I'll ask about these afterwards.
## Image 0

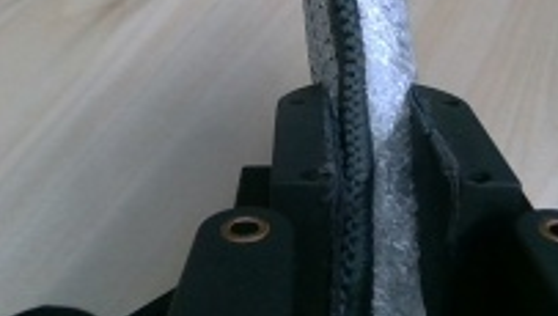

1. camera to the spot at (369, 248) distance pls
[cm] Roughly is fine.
about 9 centimetres
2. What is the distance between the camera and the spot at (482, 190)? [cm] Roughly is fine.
about 8 centimetres
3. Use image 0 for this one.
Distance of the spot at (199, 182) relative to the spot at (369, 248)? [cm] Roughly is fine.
about 12 centimetres
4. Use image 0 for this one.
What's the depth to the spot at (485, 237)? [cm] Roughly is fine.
about 8 centimetres
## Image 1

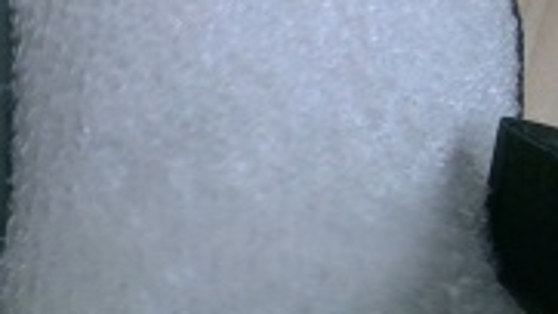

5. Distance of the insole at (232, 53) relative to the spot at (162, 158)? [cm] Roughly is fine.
about 2 centimetres
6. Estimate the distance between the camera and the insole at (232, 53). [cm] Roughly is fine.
about 10 centimetres
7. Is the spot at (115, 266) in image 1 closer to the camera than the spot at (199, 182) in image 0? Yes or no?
yes
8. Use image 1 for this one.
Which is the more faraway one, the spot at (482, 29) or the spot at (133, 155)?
the spot at (482, 29)
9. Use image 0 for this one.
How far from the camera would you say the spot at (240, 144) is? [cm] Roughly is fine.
about 21 centimetres
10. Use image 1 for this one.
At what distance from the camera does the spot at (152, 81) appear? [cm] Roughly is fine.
about 9 centimetres
